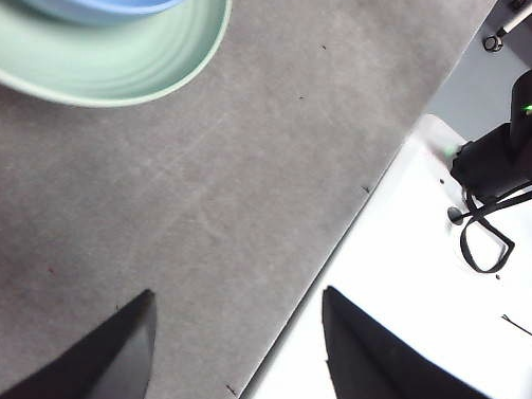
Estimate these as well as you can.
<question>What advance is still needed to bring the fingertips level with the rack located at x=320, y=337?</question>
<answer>I can't tell, because I don't see any rack.</answer>
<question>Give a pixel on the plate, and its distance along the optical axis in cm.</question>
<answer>x=65, y=59, 30.9 cm</answer>
